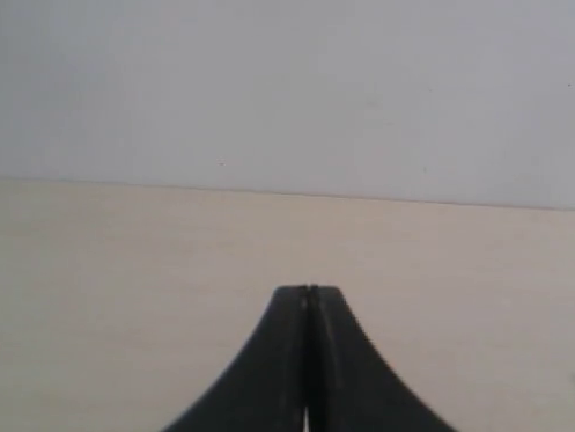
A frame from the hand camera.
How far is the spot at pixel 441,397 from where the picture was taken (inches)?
16.1 in

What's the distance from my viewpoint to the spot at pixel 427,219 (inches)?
25.9 in

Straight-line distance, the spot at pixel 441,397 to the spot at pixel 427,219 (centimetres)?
28.3 cm

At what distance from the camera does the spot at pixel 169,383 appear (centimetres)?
40.7 cm

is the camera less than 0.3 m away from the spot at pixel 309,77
no

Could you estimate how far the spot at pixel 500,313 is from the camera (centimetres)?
49.9 cm

